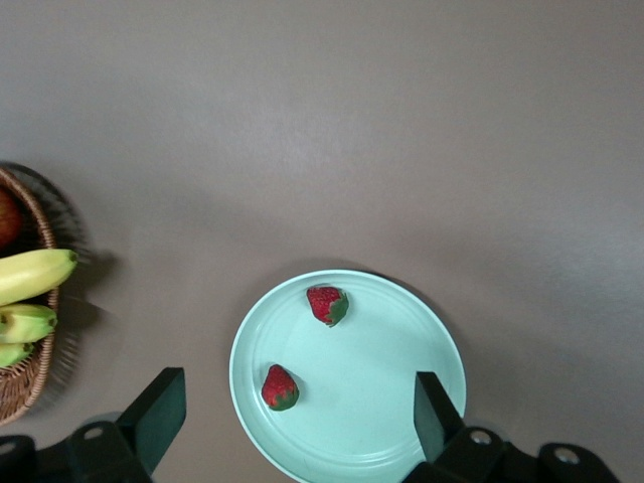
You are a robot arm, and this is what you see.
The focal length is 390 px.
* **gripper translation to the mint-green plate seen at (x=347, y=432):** right by 3.0 centimeters, then down by 12.1 centimeters, then forward by 17.5 centimeters
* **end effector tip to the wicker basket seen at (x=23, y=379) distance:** 39.7 centimeters
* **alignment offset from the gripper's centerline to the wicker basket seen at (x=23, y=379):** left by 30.6 centimeters, then down by 9.9 centimeters
